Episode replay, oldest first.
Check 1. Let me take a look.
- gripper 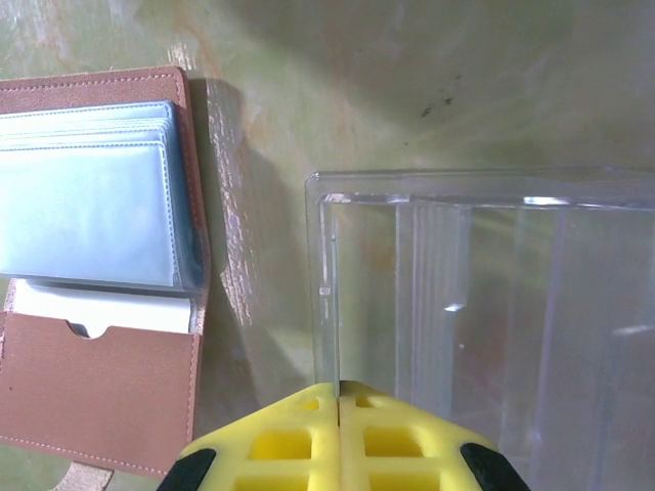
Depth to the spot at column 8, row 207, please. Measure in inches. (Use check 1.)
6.4

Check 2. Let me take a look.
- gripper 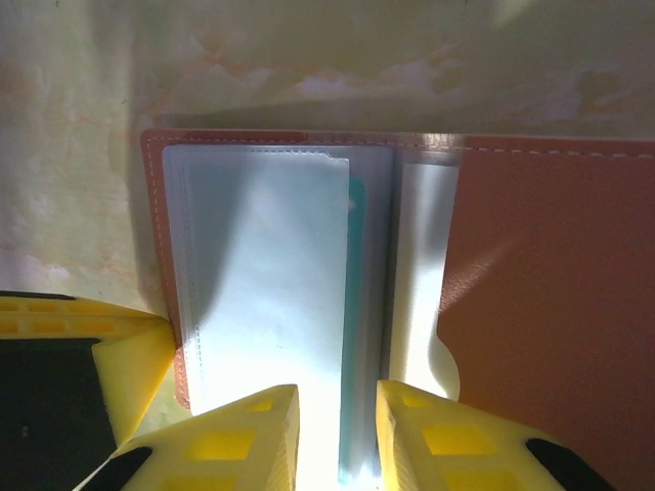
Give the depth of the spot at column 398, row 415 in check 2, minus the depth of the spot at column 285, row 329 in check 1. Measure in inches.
-3.4

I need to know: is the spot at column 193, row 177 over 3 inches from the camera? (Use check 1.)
yes

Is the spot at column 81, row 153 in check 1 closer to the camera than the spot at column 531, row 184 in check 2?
no

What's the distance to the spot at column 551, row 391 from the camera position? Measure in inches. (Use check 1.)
5.4

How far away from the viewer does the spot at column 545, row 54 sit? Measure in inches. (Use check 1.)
4.5

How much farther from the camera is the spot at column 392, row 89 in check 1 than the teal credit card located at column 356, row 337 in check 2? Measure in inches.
1.4

